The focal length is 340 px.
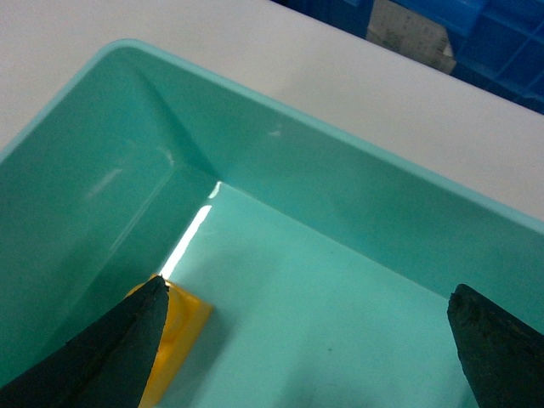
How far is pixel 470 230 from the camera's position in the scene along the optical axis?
140mm

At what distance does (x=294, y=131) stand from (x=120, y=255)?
146mm

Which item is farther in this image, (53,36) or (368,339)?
(53,36)

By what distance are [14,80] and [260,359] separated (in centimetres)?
29.7

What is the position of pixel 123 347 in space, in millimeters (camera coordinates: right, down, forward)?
(-34, 29, 74)

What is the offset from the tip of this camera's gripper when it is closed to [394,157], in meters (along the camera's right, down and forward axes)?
(0.036, -0.044, 0.030)

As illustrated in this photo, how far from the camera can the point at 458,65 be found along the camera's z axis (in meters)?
0.325

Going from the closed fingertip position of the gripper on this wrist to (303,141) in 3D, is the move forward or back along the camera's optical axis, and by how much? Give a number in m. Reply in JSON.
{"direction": "forward", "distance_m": 0.046}

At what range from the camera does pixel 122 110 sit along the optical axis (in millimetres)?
174

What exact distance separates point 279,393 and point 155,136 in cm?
16.5

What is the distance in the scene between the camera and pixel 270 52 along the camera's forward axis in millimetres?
282

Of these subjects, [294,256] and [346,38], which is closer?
[294,256]

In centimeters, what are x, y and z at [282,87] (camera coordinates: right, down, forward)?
(0.5, -10.0, 26.9)

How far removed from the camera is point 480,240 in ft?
0.466

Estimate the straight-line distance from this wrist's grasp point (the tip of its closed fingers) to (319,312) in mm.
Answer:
112

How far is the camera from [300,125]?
5.49 inches

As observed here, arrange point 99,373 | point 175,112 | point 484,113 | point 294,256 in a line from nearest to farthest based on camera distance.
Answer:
point 99,373
point 175,112
point 294,256
point 484,113

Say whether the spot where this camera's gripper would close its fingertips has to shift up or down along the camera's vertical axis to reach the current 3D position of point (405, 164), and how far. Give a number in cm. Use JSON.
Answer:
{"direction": "up", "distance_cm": 4.2}

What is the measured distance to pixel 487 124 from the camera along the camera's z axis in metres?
0.255

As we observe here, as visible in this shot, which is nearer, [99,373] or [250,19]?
[99,373]

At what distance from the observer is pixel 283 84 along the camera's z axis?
0.270 metres

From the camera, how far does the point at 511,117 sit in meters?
0.257

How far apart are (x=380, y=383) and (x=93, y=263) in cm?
18.5

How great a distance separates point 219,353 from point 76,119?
145 millimetres

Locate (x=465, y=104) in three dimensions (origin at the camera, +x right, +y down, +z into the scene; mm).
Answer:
(147, -86, 263)

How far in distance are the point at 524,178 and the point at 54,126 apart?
28.8cm

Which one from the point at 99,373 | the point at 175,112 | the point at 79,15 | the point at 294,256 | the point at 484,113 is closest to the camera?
the point at 99,373
